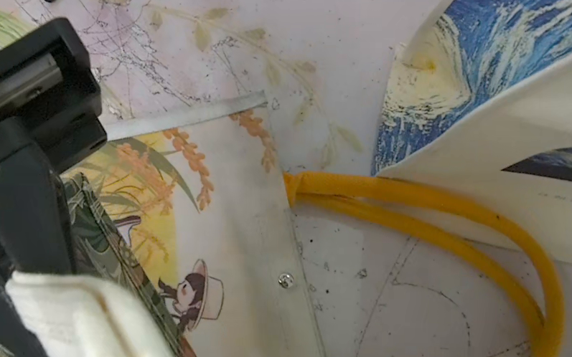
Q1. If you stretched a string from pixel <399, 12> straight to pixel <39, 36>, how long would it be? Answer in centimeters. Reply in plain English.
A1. The distance separating pixel <399, 12> and pixel <39, 36> is roughly 41 cm.

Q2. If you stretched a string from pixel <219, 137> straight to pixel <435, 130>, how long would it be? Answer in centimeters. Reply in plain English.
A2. The distance separating pixel <219, 137> and pixel <435, 130> is roughly 17 cm.

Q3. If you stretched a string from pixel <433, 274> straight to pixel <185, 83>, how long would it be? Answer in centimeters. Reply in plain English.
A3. The distance separating pixel <433, 274> and pixel <185, 83> is roughly 26 cm.

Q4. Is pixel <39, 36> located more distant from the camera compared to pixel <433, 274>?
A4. No

